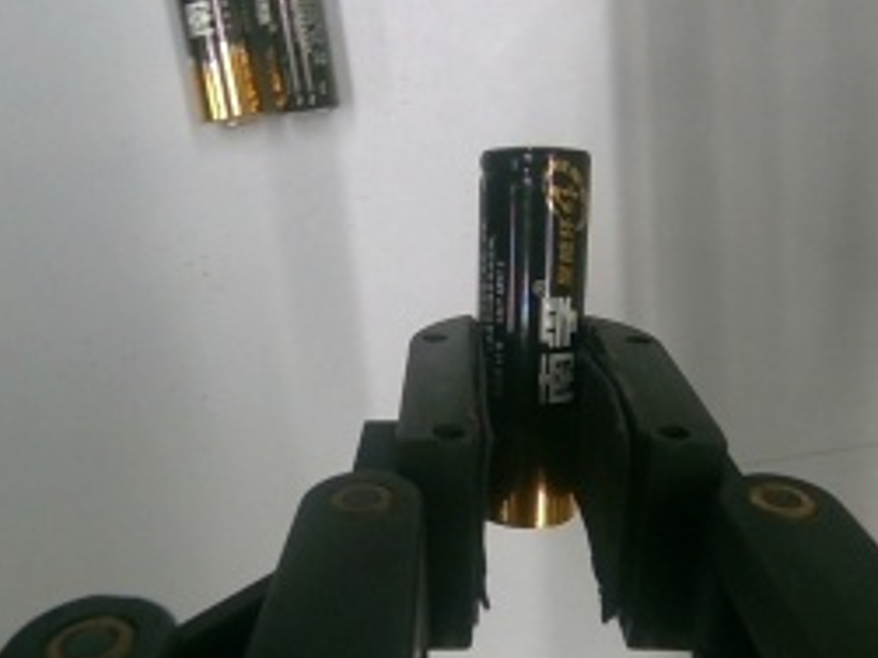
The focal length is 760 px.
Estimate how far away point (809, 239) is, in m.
0.19
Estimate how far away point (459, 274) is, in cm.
18.6
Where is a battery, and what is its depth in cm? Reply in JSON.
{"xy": [533, 180], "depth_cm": 8.9}
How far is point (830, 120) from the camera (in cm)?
18.1
